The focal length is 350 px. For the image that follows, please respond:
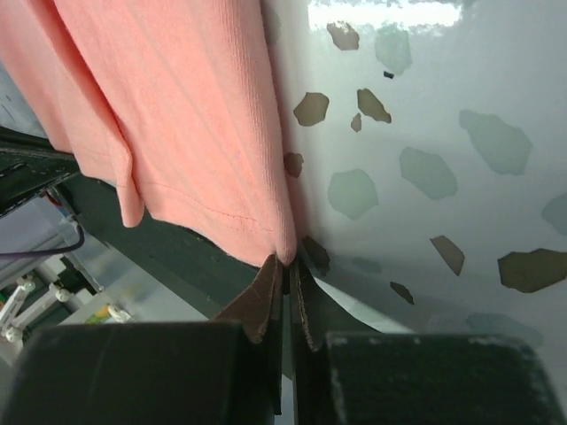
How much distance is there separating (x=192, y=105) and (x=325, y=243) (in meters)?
0.068

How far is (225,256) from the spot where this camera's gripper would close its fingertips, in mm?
59

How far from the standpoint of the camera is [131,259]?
36.8 centimetres

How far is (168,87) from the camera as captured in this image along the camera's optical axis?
12.2 centimetres

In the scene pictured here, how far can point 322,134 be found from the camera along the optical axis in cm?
9.8

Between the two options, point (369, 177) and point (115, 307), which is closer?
point (369, 177)

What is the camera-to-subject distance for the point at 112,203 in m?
0.287

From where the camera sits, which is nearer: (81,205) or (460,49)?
(460,49)

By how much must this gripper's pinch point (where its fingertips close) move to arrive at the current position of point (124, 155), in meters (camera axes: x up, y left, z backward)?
(0.048, 0.080, -0.020)

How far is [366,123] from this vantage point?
0.087m

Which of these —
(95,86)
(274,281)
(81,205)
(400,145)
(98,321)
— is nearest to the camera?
(400,145)

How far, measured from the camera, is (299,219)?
13.2 cm

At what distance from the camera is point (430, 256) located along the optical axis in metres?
0.100

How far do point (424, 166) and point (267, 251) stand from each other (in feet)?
0.255

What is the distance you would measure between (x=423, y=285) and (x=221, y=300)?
0.169 m

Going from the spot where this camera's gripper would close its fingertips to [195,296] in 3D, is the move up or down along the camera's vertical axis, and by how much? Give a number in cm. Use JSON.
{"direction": "down", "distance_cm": 4.6}

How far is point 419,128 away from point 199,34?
6.4 centimetres

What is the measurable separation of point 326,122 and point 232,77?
0.028 m

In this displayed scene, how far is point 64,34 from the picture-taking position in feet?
0.472

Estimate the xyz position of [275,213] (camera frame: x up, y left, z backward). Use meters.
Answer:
(0.001, 0.005, -0.121)

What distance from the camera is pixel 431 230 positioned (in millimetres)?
94

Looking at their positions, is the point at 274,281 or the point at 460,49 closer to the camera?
the point at 460,49

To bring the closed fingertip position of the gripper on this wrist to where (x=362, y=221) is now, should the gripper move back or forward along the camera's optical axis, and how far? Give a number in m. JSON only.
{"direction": "back", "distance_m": 0.040}

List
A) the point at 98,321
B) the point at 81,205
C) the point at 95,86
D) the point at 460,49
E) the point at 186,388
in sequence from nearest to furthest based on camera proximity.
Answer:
the point at 186,388 < the point at 460,49 < the point at 95,86 < the point at 81,205 < the point at 98,321

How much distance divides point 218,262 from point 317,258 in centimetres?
8.9

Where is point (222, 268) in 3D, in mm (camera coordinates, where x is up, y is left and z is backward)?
(-31, 41, -210)

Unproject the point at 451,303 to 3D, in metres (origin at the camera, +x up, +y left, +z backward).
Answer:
(-0.026, -0.049, -0.106)
